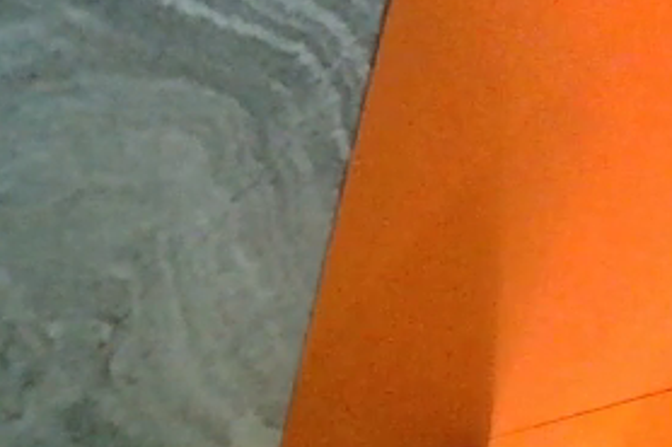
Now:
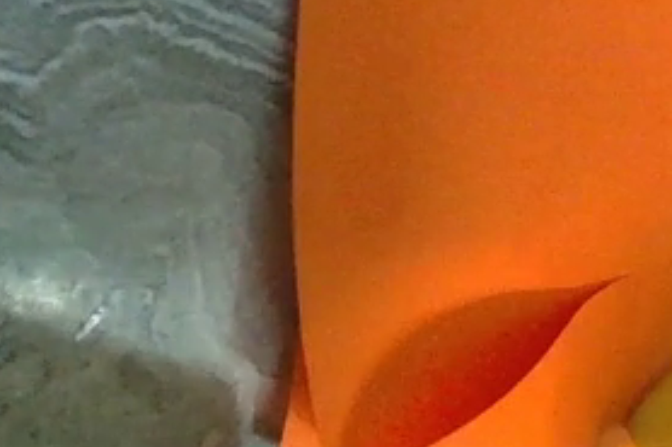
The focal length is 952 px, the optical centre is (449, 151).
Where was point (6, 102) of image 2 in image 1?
out of view
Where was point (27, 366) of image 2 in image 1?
out of view
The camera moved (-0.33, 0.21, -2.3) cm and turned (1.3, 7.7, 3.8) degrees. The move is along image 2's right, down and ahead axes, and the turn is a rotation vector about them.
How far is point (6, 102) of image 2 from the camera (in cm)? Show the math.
Same point in image 1: out of view, so can't triangulate
Estimated depth ≈ 6.1 cm
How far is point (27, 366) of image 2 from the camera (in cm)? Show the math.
Same point in image 1: out of view, so can't triangulate
Estimated depth ≈ 7.1 cm
